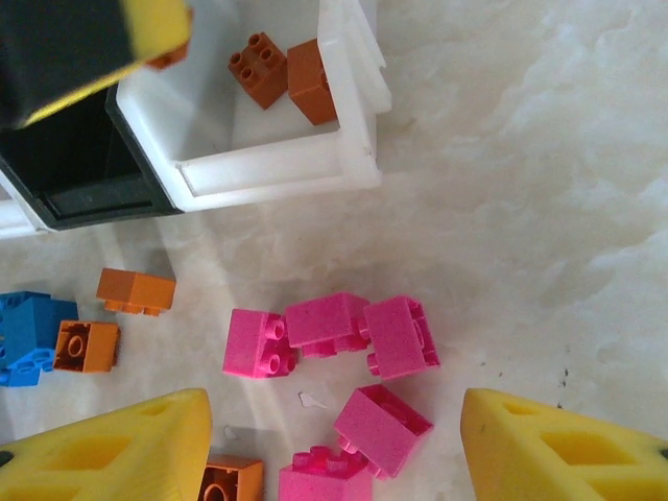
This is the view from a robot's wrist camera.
Question: Rotate this picture by 180°. Which side is the orange brick at 126,291 on relative to the pink lego at 377,425, right or left? Return JSON.
Answer: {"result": "right"}

Question: Starting at the orange brick at 126,291 in the picture, which horizontal direction leads toward the pink lego at 377,425, left or right? Return JSON.
Answer: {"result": "right"}

Question: If a lamp at the camera lit two equally pale objects, which would get more light, the pink lego at 377,425 or the orange brick at 126,291? Return JSON.
Answer: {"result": "the pink lego"}

Question: With y measured upward from the image's bottom edge, is the y of the pink lego at 377,425 greater than the y of the orange brick at 126,291? Return JSON.
Answer: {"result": "no"}

